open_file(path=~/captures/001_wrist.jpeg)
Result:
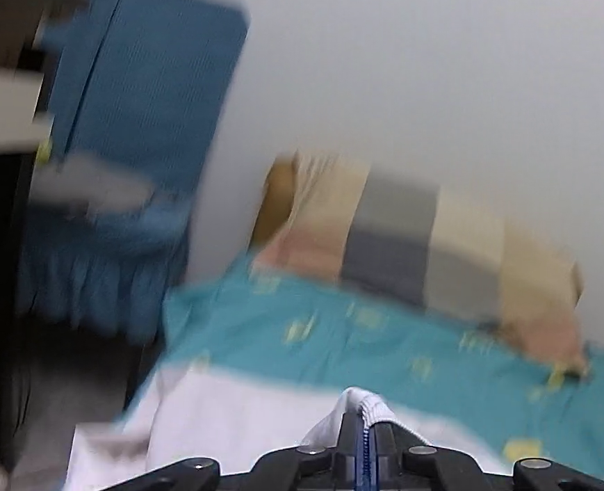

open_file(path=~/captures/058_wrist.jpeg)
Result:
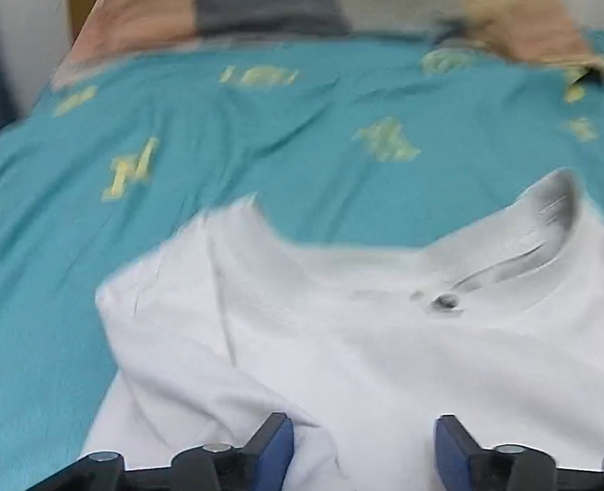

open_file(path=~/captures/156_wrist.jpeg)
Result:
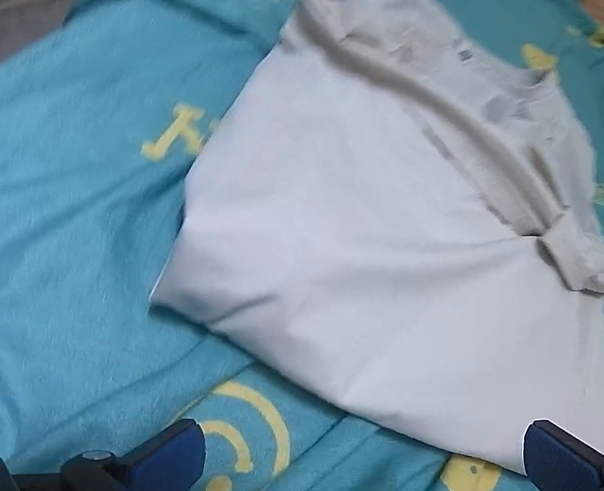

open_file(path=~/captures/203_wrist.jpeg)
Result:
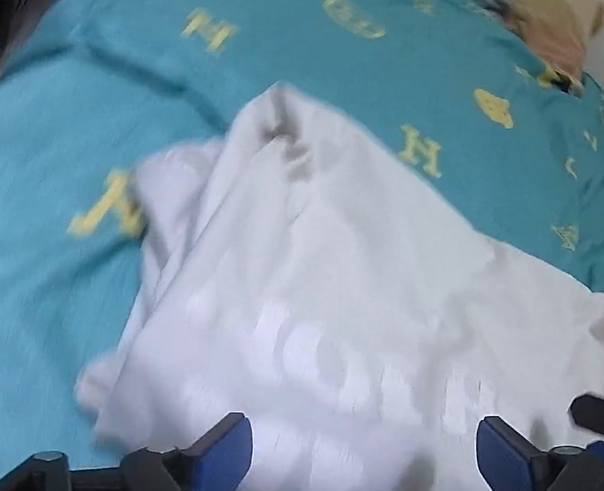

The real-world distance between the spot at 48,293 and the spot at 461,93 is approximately 51.1 cm.
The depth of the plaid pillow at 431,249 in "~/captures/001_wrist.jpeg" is 107.3 cm.
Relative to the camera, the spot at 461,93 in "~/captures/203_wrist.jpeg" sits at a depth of 57.9 cm.
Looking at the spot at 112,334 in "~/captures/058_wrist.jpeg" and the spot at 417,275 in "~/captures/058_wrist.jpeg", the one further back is the spot at 417,275 in "~/captures/058_wrist.jpeg".
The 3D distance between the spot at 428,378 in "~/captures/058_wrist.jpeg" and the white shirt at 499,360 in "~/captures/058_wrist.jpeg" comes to 3.3 cm.
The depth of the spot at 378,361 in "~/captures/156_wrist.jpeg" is 26.9 cm.
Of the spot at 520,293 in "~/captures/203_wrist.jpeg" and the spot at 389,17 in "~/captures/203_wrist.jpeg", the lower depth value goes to the spot at 520,293 in "~/captures/203_wrist.jpeg".
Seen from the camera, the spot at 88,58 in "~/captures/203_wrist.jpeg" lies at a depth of 31.8 cm.
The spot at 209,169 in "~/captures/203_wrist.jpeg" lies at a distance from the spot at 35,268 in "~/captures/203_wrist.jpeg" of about 9.8 cm.
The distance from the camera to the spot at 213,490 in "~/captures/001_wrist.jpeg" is 8.8 cm.
